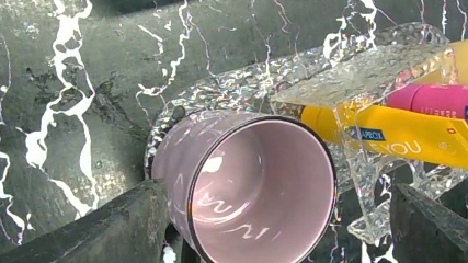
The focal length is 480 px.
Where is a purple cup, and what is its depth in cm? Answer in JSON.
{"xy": [242, 163], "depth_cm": 32.0}
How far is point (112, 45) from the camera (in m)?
0.29
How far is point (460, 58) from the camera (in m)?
0.35
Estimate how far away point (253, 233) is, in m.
0.29
